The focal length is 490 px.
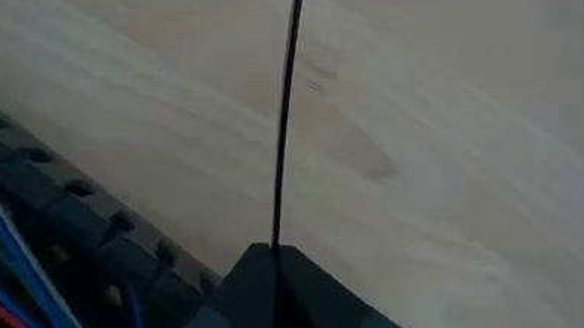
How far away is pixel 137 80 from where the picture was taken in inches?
5.85

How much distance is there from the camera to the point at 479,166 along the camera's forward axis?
16.9 centimetres

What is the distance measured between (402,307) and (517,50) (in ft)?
0.30

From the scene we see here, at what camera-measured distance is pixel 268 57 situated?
15.6cm

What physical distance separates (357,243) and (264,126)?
4.8cm

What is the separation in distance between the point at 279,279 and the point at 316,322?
0.02m

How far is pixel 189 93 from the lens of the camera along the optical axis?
0.497ft

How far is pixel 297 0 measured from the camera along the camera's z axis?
157 mm

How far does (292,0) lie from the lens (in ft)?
0.52

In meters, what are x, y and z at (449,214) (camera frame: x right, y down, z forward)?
(0.051, 0.017, 0.167)

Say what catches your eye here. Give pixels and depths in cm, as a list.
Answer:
- thin black ziptie [288,78]: 15.7 cm

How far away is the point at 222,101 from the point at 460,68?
3.07 inches

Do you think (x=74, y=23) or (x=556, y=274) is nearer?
(x=74, y=23)

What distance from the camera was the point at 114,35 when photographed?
0.15 m

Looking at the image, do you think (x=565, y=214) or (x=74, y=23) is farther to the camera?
(x=565, y=214)

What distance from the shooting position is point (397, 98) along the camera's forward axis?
164mm

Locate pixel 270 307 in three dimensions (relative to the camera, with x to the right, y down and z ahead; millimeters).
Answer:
(-4, 22, 75)
